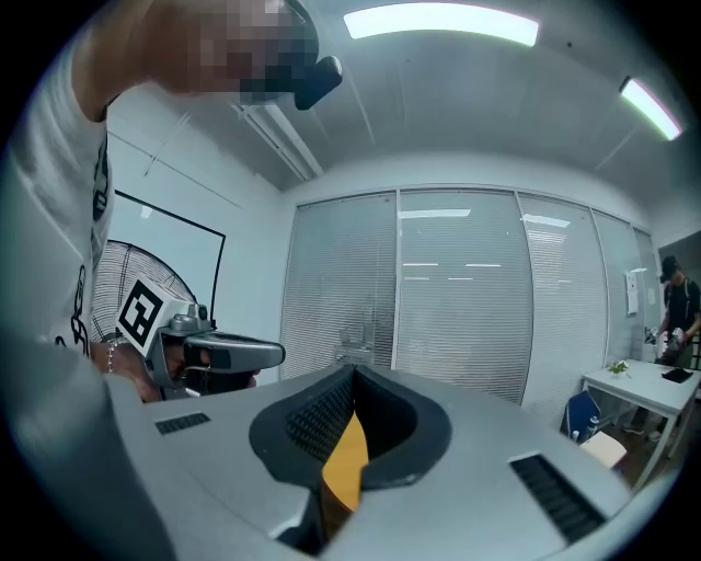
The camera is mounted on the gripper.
Q1. In this picture, how far from the camera is point (337,167)?
A1. 1.80 meters

Q2. i need the depth for point (284,338)
A2. 1.54 meters

Q3. Let me know whether point (452,308) is farther from the camera than 0.84 meters. Write 1 for yes and 0 for no.
A3. 1

Q4. which is deeper point (323,181) or point (406,370)
A4. Point (323,181)

